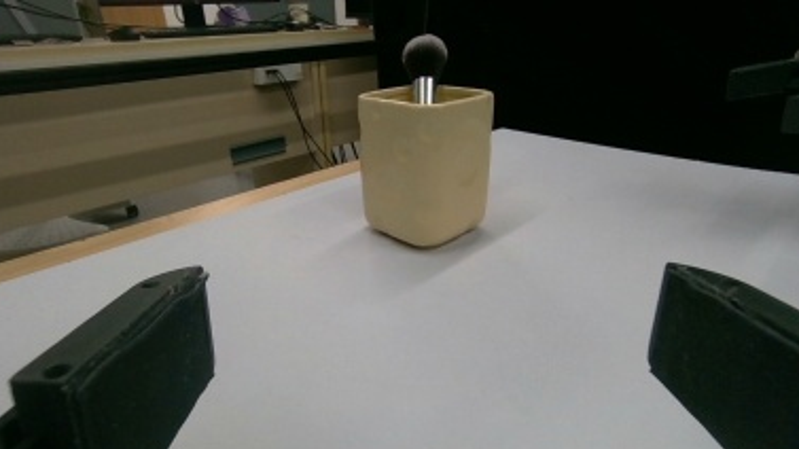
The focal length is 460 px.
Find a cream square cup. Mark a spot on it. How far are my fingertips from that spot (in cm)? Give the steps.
Where the fingertips would meet: pixel (423, 280), depth ≈ 11.2 cm
Cream square cup: pixel (424, 162), depth ≈ 31.8 cm
Forward = object depth − fingertip depth = 31.8 − 11.2 = 20.6 cm
Right of the fingertips ≈ 2.0 cm
Down from the fingertips ≈ -7.0 cm
Straight-line distance = √(forward² + right² + down²) = √(20.6² + 2.0² + (-7.0)²) = 21.8 cm
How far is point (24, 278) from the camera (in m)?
0.341
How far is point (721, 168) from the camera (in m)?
0.517
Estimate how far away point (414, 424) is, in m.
0.205
